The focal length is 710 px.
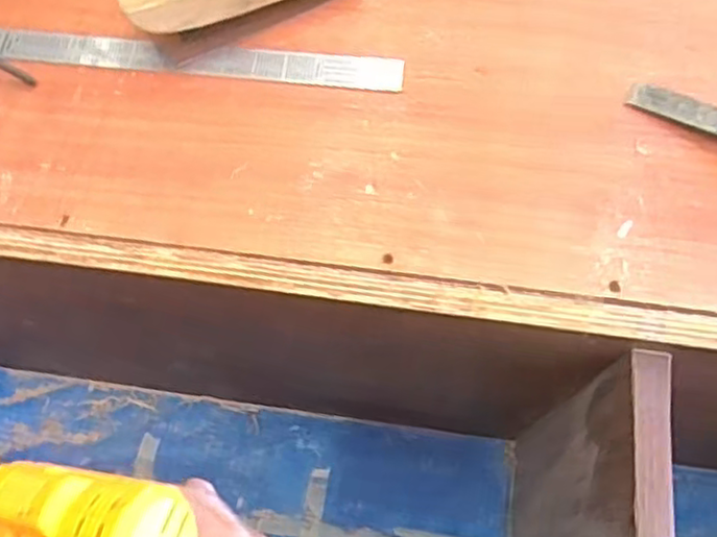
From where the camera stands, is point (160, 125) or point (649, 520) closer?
point (649, 520)

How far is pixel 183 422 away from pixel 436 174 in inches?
16.30

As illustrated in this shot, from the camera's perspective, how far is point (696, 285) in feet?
1.47

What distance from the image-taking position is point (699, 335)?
439 millimetres

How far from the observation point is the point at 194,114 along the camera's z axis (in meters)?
0.49

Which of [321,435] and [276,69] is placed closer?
[276,69]

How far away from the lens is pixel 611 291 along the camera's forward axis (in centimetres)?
44.9

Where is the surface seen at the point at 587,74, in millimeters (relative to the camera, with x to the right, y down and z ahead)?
(163, -139, 508)

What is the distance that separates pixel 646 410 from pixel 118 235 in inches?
13.67

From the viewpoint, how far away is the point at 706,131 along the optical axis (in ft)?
1.62

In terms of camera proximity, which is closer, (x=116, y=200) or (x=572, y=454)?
(x=116, y=200)

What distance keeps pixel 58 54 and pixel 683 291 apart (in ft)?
1.50

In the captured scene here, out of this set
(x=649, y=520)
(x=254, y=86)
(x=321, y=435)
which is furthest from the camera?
(x=321, y=435)

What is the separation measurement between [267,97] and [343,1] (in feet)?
0.34

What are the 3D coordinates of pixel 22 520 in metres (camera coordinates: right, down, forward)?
(-0.154, 0.115, 0.320)

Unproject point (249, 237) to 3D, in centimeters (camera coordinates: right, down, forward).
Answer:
(-7.1, -2.1, 45.8)

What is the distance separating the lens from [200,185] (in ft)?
1.54

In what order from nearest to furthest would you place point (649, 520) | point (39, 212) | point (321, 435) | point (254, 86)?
point (649, 520), point (39, 212), point (254, 86), point (321, 435)

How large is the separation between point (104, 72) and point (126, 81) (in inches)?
0.70

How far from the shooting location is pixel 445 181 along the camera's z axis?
1.559 ft

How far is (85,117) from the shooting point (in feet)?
1.61

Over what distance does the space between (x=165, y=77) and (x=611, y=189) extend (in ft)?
1.05

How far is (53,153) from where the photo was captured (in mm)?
477
